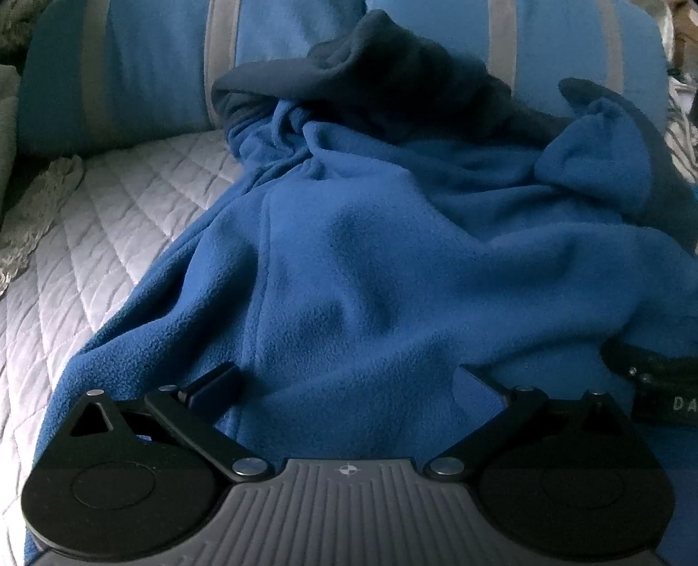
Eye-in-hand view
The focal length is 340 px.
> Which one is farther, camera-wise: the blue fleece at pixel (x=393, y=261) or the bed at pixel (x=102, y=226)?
the bed
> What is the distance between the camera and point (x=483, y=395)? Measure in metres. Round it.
0.11 metres
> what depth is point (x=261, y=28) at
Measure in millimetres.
323 millimetres
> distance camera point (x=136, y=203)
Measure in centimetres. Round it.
30 centimetres
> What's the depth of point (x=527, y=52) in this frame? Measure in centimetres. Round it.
33 centimetres
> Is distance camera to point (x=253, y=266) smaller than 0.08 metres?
no
